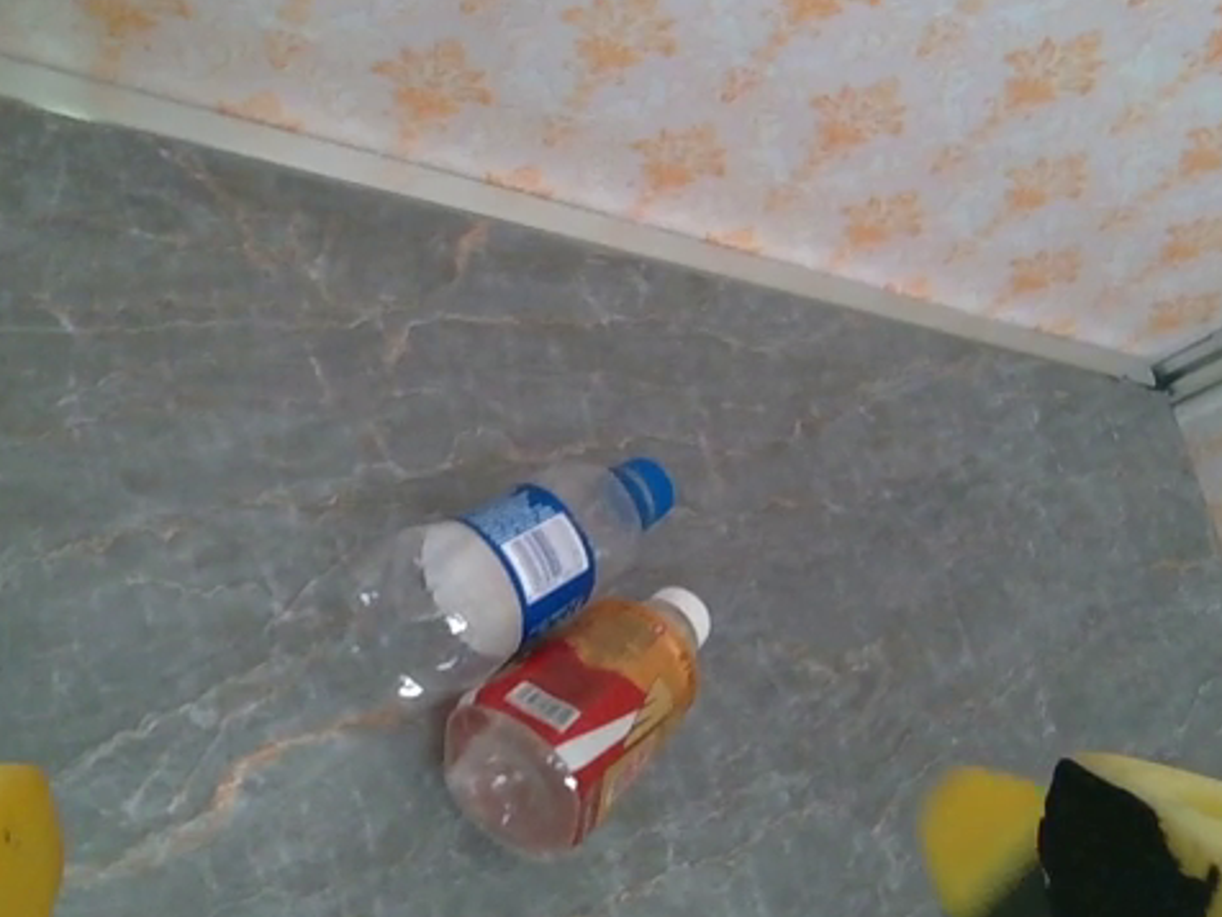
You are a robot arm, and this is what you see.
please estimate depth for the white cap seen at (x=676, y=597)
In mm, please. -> about 436 mm
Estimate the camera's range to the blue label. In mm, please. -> about 382 mm
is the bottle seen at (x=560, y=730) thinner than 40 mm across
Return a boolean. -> false
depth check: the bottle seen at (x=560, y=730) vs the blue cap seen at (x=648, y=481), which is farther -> the blue cap
